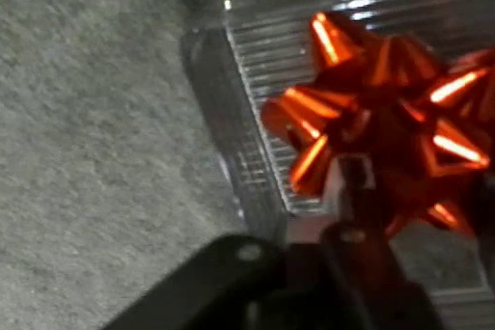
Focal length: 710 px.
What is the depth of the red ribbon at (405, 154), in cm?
15.8
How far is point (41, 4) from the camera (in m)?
0.185
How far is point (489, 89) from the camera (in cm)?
15.2
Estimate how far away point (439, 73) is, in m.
0.157
